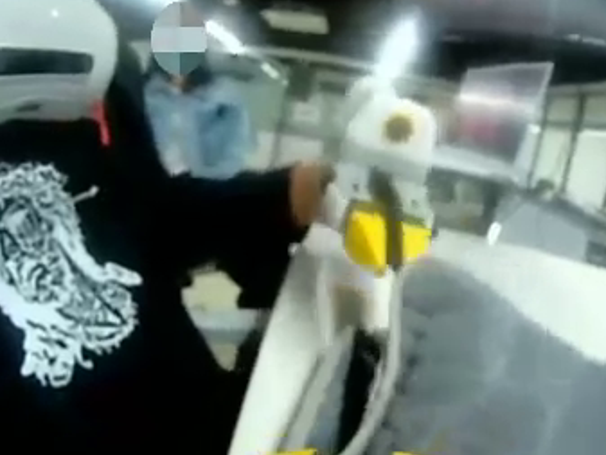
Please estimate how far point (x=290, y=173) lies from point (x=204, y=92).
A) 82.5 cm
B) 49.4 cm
A) 82.5 cm

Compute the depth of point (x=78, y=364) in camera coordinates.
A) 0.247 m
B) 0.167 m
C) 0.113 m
B) 0.167 m

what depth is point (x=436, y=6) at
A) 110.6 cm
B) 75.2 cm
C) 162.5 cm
B) 75.2 cm

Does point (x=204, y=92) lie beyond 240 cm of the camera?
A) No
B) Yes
A) No

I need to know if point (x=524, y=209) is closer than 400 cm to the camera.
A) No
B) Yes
B) Yes

